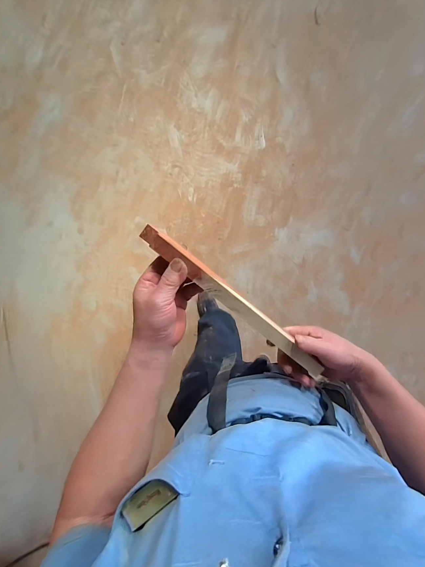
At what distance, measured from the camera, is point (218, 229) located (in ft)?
4.398

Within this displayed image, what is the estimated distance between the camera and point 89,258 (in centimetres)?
138.7

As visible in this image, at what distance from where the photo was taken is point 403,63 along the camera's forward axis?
4.463 feet

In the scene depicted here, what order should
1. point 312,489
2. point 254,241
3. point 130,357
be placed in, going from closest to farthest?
1. point 312,489
2. point 130,357
3. point 254,241

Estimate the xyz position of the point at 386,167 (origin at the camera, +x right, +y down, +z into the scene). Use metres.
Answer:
(0.886, -0.582, 1.264)

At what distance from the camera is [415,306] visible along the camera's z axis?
121.7 cm

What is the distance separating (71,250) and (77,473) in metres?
1.300

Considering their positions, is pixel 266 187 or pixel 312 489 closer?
pixel 312 489

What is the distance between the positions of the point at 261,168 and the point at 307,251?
0.490 meters

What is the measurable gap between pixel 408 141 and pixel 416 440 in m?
1.478

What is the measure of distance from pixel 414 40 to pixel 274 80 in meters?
0.742

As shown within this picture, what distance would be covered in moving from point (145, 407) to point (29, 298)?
139.4cm

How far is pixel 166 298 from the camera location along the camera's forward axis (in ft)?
1.013

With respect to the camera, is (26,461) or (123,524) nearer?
(123,524)

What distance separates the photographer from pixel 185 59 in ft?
4.634

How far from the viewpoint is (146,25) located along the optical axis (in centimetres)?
143.5

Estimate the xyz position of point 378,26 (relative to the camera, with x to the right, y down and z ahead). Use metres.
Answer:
(0.843, -1.290, 1.298)

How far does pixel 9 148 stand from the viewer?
4.768 feet

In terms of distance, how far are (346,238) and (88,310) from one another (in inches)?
55.26

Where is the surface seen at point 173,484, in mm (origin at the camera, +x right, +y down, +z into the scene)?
(-32, 172, 210)

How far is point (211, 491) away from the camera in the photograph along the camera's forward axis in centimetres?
20.6

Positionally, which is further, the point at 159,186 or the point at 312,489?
the point at 159,186

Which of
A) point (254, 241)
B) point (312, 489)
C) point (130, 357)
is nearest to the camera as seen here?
point (312, 489)
